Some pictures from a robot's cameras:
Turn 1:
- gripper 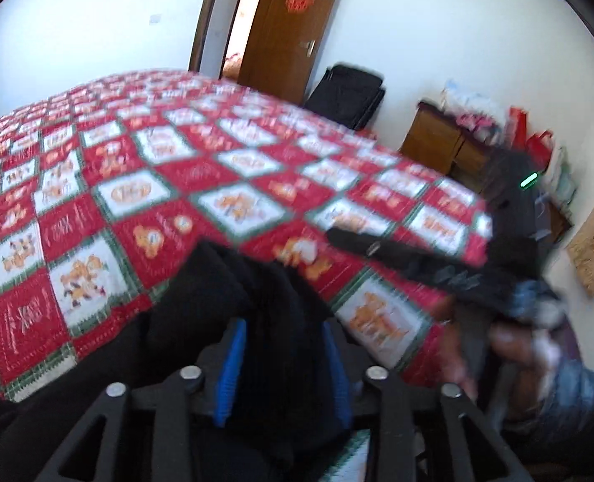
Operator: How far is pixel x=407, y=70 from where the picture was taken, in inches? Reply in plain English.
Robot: 64.2 inches.
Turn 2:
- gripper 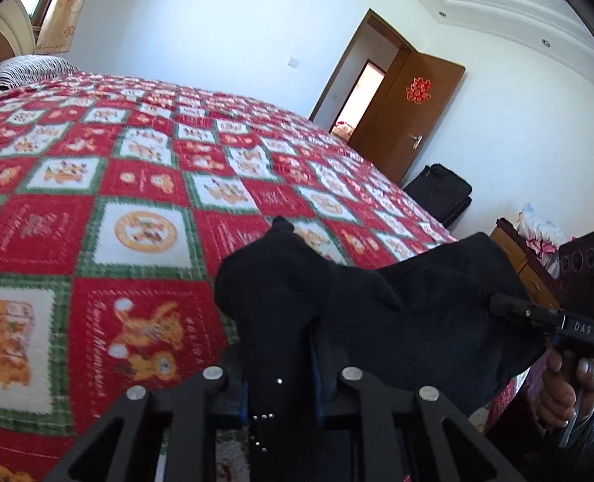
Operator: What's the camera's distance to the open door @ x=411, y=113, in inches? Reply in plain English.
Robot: The open door @ x=411, y=113 sits about 93.1 inches away.
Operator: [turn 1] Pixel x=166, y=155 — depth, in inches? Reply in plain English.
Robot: Estimated at 13.7 inches.
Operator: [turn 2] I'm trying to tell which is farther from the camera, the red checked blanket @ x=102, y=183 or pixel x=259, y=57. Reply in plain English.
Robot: Pixel x=259, y=57, by depth.
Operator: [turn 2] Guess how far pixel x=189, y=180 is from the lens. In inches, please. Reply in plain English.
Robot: I'd estimate 11.2 inches.
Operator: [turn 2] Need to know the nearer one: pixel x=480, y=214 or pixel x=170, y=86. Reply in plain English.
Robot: Pixel x=170, y=86 sits closer.
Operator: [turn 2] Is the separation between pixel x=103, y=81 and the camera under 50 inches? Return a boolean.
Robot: true
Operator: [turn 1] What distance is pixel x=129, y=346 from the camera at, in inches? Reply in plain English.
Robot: About 5.0 inches.
